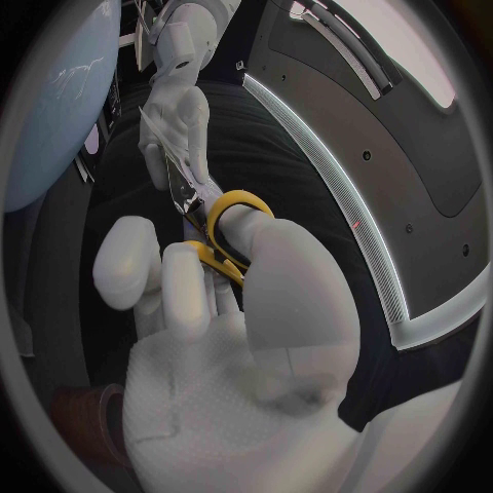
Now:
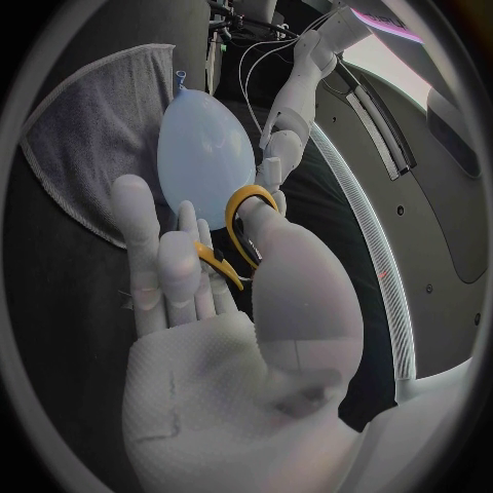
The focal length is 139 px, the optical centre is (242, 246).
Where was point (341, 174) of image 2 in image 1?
[297, 131]
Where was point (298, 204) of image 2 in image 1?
[253, 167]
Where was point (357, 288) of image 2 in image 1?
[335, 245]
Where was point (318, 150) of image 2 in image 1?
[269, 112]
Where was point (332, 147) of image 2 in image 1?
[283, 106]
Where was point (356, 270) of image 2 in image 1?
[330, 227]
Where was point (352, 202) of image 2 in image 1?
[313, 158]
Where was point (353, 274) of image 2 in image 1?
[328, 232]
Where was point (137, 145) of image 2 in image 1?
out of view
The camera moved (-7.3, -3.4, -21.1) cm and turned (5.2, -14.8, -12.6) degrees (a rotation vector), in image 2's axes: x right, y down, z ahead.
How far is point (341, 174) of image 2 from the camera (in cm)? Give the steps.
Match in image 1: (297, 131)
Lens distortion: too large to triangulate
Depth ≈ 142.2 cm
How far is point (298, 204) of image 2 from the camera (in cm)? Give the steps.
Match in image 1: (253, 167)
Lens distortion: too large to triangulate
Depth ≈ 115.6 cm
